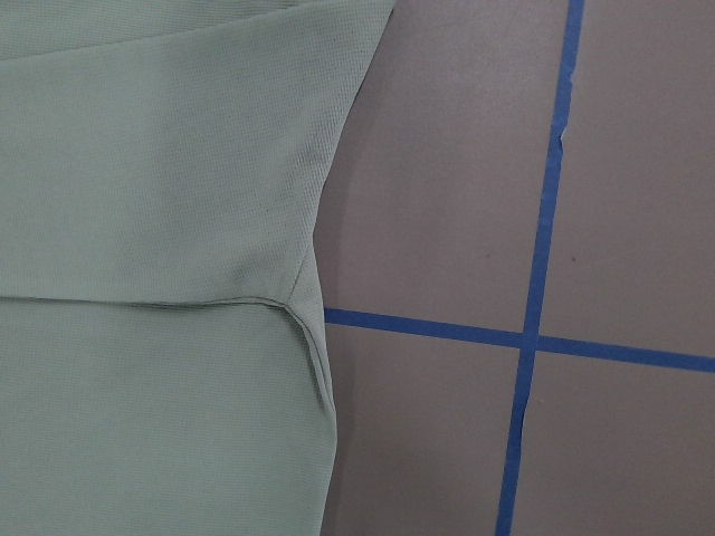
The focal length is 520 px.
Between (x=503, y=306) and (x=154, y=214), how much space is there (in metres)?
0.235

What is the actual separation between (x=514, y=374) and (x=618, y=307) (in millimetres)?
80

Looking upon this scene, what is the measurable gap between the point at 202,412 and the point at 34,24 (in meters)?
0.279

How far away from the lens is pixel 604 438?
1.102ft

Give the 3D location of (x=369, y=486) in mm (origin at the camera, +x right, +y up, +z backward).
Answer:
(7, -144, -338)

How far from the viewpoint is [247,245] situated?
1.090ft

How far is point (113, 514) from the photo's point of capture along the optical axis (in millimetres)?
335

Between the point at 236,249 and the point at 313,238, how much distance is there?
50 mm

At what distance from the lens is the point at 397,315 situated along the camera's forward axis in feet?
1.108

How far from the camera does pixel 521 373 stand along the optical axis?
337 mm

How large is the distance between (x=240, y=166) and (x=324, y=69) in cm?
8.4

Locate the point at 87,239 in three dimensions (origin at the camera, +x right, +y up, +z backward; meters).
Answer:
(-0.177, 0.018, -0.336)

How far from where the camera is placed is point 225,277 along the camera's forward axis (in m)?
0.333

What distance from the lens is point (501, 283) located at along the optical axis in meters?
0.337

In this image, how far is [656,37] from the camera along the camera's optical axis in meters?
0.336

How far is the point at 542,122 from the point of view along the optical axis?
33.7cm

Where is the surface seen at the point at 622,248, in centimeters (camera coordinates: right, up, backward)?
(17.2, 1.2, -33.6)

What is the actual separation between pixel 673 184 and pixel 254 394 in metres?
0.305
